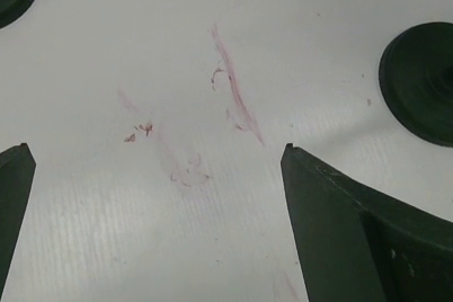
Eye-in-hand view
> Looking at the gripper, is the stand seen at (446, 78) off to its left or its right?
Right.
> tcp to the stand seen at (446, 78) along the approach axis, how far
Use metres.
~0.163 metres.
